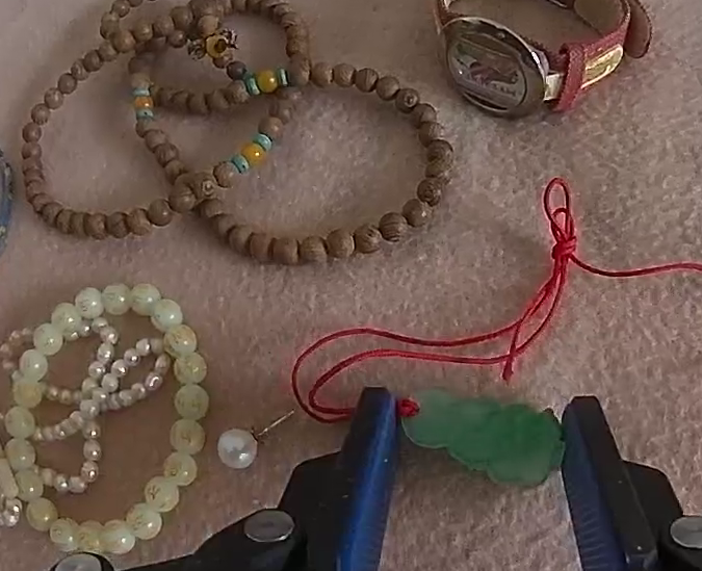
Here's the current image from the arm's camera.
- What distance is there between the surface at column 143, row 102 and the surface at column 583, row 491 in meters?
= 0.154
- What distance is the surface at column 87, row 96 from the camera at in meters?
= 0.192
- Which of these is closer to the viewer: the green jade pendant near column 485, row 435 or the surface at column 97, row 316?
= green jade pendant near column 485, row 435
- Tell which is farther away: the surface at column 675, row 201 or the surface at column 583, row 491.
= surface at column 675, row 201
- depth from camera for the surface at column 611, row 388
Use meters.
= 0.126
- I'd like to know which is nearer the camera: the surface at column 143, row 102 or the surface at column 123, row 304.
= surface at column 123, row 304
